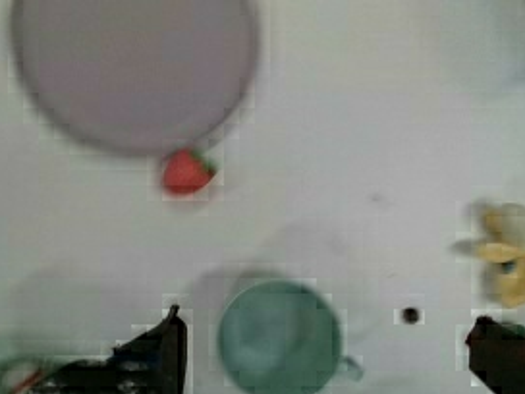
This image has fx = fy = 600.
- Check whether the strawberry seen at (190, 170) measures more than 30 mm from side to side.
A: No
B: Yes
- B
